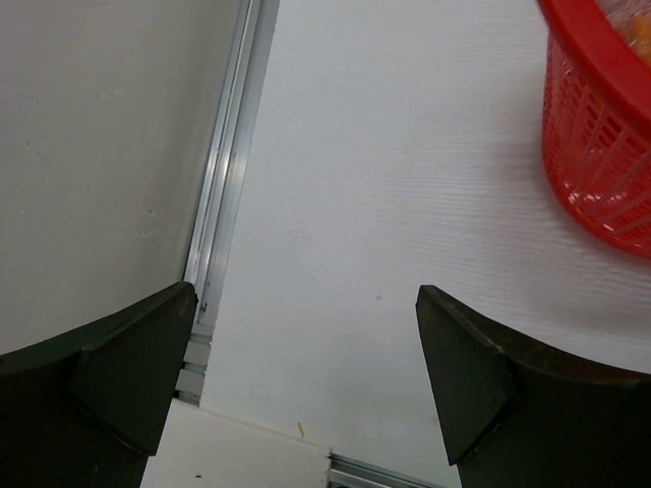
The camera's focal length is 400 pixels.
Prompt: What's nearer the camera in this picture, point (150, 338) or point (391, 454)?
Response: Point (150, 338)

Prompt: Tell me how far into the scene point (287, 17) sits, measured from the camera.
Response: 0.427 m

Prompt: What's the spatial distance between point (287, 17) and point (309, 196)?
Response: 0.206 m

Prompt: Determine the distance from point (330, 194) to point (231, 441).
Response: 0.243 m

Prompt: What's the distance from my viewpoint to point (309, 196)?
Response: 0.381 m

